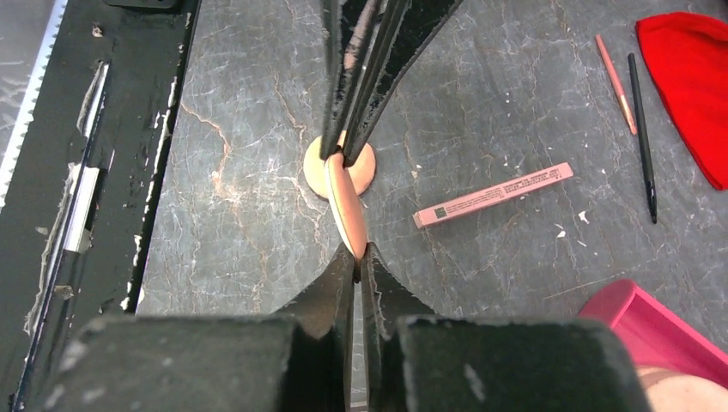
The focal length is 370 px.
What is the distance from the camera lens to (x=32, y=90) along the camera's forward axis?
1.056ft

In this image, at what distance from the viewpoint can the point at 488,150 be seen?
0.32 metres

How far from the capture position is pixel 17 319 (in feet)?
0.90

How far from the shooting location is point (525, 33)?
0.35 metres

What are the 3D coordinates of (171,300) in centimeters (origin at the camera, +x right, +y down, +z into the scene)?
(-14.6, 7.2, 28.2)

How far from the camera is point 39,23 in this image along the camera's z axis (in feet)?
1.11

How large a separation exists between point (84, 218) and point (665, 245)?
1.545ft

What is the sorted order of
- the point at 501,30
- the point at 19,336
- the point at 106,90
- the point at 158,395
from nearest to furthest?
the point at 158,395 → the point at 19,336 → the point at 106,90 → the point at 501,30

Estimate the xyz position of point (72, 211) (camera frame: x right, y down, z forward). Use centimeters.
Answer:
(-23.3, 0.3, 29.6)

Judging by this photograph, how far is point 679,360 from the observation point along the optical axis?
0.27 m

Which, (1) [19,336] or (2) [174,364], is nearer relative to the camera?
(2) [174,364]

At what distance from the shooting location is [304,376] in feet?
0.14

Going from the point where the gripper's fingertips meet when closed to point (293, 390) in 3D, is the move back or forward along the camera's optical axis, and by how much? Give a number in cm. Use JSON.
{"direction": "back", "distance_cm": 11.3}

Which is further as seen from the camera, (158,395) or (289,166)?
(289,166)

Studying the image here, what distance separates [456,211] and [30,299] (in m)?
0.33

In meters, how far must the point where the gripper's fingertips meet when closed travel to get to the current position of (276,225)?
0.16

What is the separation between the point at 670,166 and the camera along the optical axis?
0.32m

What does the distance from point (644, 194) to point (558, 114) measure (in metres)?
0.10

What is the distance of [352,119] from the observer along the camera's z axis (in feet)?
0.40

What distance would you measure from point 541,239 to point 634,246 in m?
0.08

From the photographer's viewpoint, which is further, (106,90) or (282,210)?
(106,90)

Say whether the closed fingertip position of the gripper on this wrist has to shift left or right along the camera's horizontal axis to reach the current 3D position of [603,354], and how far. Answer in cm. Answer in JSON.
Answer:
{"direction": "right", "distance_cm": 2.3}

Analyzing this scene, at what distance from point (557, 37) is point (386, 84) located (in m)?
0.32

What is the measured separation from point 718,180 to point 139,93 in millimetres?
502

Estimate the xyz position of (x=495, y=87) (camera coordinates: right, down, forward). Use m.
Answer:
(0.121, -0.108, 0.334)

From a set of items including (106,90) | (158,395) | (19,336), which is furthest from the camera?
(106,90)

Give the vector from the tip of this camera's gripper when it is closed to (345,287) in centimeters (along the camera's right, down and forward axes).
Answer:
(-0.3, 0.4, -5.3)
